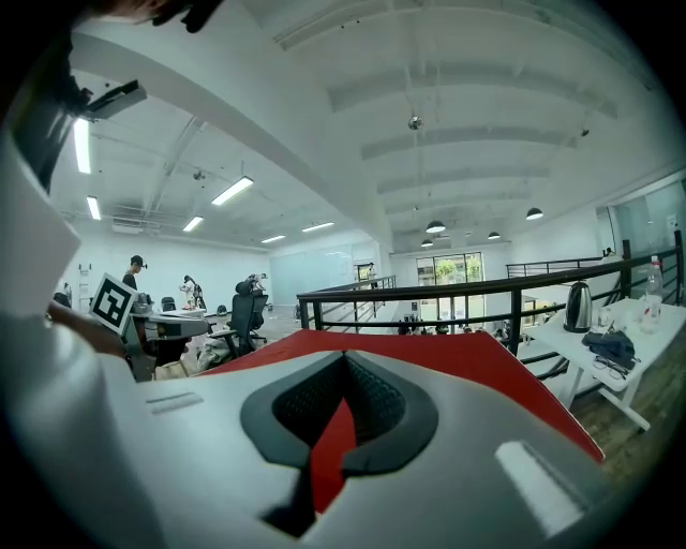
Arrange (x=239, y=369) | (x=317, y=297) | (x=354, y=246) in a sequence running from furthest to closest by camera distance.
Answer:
(x=354, y=246), (x=317, y=297), (x=239, y=369)

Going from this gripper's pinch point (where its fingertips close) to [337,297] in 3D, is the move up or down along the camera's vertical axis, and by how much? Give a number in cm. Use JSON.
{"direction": "down", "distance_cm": 14.6}

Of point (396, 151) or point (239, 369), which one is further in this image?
point (396, 151)

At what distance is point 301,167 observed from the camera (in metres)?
1.373

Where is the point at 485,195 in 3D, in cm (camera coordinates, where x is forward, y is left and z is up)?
(433.8, -490.9, 262.6)

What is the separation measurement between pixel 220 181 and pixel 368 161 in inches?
146.54

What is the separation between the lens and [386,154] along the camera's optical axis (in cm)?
310.8

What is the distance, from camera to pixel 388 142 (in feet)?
9.193

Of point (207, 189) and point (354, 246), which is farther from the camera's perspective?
point (354, 246)

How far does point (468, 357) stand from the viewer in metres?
0.523

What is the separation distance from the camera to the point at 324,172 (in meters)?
1.655

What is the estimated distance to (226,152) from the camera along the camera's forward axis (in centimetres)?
243.0

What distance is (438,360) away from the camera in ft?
1.842

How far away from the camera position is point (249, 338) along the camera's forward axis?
1415 mm

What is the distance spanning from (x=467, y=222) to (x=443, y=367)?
7.770 meters

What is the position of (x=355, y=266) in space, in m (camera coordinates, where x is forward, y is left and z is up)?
(6.191, -0.397, 0.157)

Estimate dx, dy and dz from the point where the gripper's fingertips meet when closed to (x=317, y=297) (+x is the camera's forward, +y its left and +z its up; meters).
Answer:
(1.136, 0.204, -0.157)

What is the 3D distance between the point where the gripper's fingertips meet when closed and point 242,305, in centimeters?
185.0

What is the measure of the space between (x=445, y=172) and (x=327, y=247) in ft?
15.896

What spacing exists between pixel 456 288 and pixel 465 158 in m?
4.247

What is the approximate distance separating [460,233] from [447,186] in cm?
283.0

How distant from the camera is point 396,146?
2.881 meters

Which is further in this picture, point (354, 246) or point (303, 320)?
point (354, 246)

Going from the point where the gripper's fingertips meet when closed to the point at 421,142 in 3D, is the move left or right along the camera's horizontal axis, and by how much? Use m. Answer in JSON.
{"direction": "right", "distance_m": 1.620}

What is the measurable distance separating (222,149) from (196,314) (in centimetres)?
315.2

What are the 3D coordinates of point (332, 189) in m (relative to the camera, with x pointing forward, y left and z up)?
(1.881, 0.150, 1.005)

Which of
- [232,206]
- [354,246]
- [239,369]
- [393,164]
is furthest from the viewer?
[354,246]
